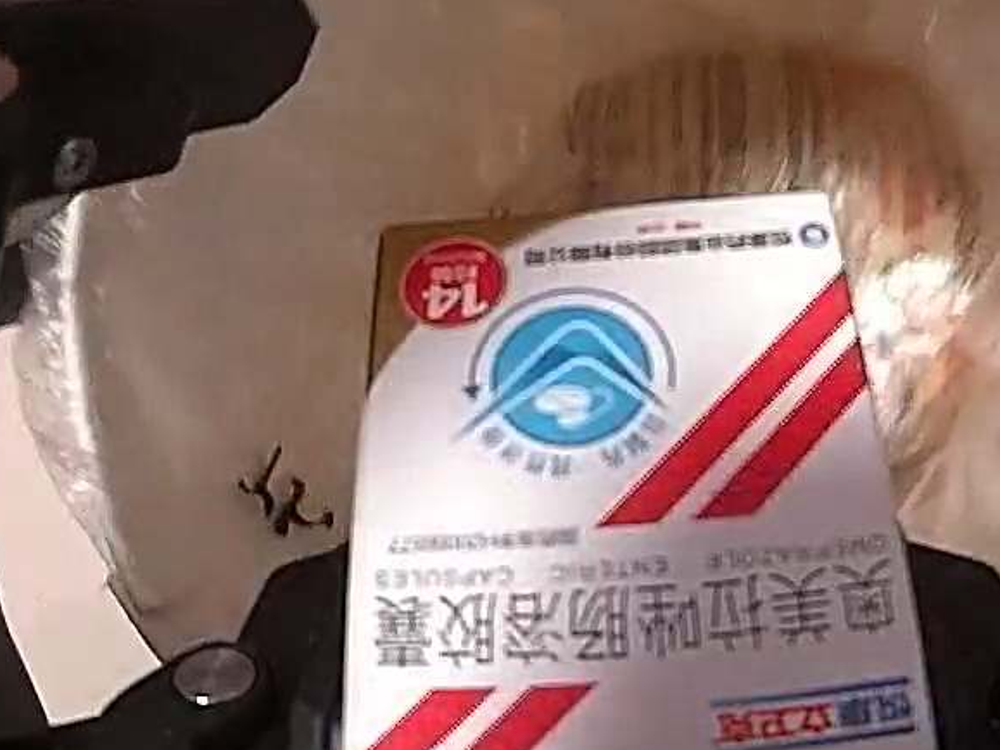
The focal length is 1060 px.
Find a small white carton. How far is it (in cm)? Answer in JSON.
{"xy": [626, 610], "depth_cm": 7.3}
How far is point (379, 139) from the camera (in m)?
0.292
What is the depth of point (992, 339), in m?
0.376
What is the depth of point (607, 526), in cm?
7.7
